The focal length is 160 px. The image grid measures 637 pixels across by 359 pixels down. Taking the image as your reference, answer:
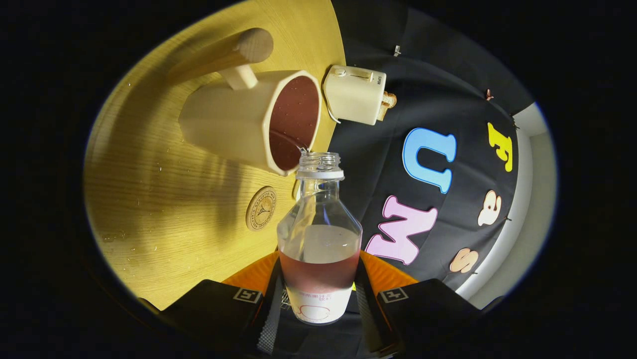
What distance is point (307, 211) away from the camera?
10.2 cm

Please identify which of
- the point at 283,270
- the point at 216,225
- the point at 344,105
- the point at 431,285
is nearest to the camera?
the point at 431,285

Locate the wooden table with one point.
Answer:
(159, 199)

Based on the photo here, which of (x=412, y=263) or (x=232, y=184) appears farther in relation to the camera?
(x=412, y=263)

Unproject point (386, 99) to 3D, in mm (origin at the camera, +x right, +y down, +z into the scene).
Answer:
(201, -317, 430)

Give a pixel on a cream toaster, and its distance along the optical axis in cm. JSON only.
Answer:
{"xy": [354, 94], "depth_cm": 33.0}

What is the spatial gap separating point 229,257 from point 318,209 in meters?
0.227

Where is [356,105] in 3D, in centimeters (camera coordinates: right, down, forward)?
(8.2, -23.5, 36.8)

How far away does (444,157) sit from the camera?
2.115 ft

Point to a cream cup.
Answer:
(249, 122)

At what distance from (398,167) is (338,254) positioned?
0.697 m

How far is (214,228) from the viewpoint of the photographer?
0.577 feet

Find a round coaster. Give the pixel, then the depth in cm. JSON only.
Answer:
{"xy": [260, 208], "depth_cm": 29.3}

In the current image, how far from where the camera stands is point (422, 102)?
0.653 meters

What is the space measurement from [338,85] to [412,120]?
538 mm

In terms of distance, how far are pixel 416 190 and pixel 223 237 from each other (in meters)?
0.752

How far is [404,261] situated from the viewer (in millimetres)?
684

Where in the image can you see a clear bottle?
[319, 234]

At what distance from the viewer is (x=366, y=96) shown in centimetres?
32.7

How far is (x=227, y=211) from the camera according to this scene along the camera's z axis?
199 mm

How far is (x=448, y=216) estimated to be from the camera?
0.643m

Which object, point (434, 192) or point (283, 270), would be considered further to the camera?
point (434, 192)
